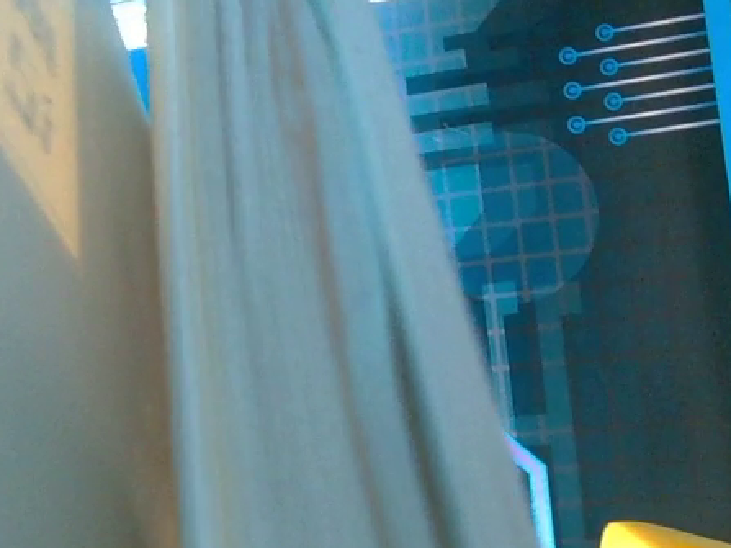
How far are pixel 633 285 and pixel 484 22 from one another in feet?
1.026

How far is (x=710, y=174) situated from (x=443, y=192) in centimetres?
26.0

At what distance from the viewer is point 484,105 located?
679mm

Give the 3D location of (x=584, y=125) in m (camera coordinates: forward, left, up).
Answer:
(0.661, -0.222, 0.150)

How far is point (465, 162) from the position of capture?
0.678 m

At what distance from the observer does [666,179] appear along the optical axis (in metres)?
0.643

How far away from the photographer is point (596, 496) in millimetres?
622

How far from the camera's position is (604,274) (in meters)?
0.644

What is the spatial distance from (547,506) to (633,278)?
0.242 meters

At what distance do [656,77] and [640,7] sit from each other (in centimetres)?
7.4

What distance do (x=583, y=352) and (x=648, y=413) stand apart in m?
0.085

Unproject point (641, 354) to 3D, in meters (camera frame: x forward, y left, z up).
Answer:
(0.630, -0.272, -0.079)

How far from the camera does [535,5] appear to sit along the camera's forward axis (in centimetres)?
67.8

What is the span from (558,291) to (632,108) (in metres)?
0.198

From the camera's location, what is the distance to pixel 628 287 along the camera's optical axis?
2.096 feet

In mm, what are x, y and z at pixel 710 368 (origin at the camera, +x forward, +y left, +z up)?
(618, -334, -92)

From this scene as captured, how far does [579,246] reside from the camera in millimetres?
651

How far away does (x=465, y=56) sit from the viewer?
2.251 ft
